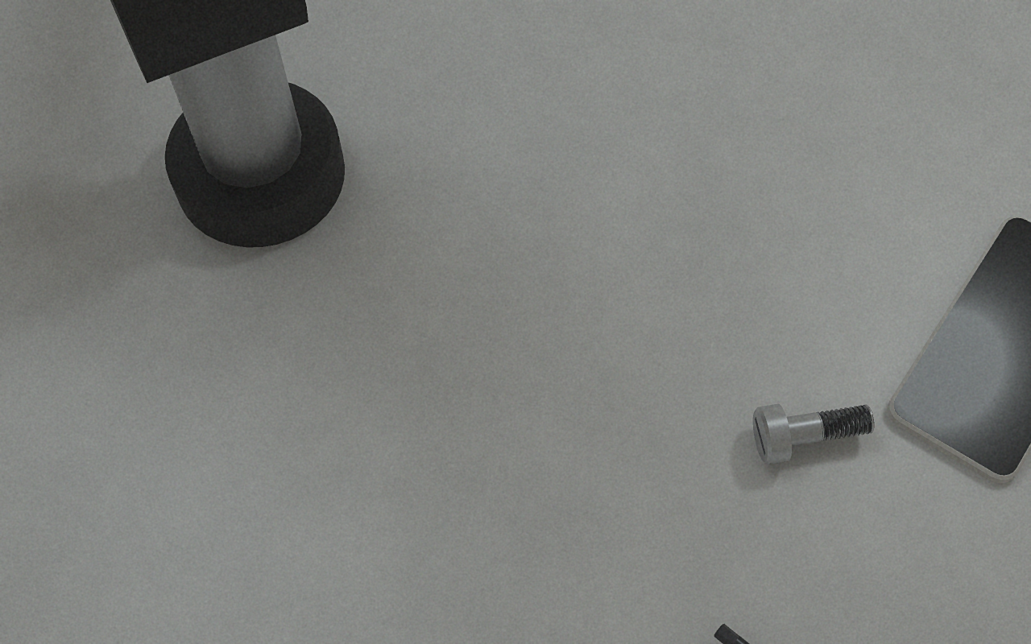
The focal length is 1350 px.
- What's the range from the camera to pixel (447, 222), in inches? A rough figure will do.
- 31 in
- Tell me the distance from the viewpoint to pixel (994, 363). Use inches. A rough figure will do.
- 29 in
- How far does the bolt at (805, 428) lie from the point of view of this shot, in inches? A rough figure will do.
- 27 in
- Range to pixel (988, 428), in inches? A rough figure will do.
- 28 in
